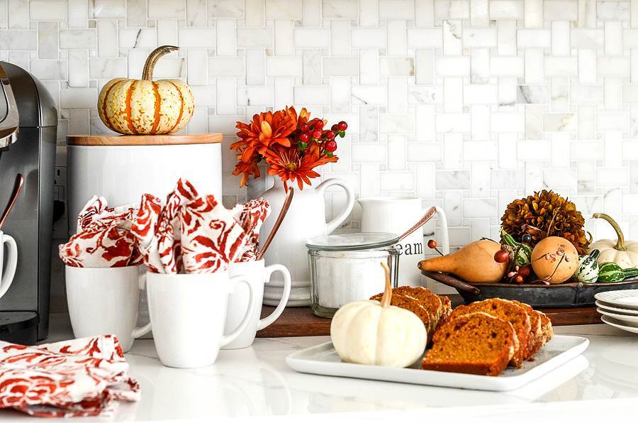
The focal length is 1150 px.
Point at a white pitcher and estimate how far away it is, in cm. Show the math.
Pixel: (298, 235)
Edges: (275, 305), (325, 180)
Size in the image = sqrt((325 - 275)^2 + (305 - 180)^2) = 135 px
Physical size: about 17.0 cm
Distance = focal length * physical size / size in the image = 1150 * 17.0 / 135 = 144.8 cm
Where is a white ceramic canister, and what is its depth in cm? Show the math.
Pixel: (139, 167)
Edges: (68, 176), (220, 157)
Size in the image = sqrt((220 - 68)^2 + (176 - 157)^2) = 153 px
Physical size: about 18.0 cm
Distance = focal length * physical size / size in the image = 1150 * 18.0 / 153 = 135.3 cm
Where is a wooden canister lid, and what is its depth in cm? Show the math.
Pixel: (144, 139)
Edges: (66, 140), (221, 139)
Size in the image = sqrt((221 - 66)^2 + (140 - 139)^2) = 155 px
Physical size: about 18.1 cm
Distance = focal length * physical size / size in the image = 1150 * 18.1 / 155 = 134.3 cm
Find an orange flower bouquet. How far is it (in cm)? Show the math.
Pixel: (286, 145)
Edges: (232, 149), (344, 135)
Size in the image = sqrt((344 - 232)^2 + (149 - 135)^2) = 113 px
Physical size: about 14.1 cm
Distance = focal length * physical size / size in the image = 1150 * 14.1 / 113 = 143.5 cm
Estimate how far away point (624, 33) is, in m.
1.606
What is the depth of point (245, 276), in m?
1.239
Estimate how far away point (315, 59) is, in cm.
154.2
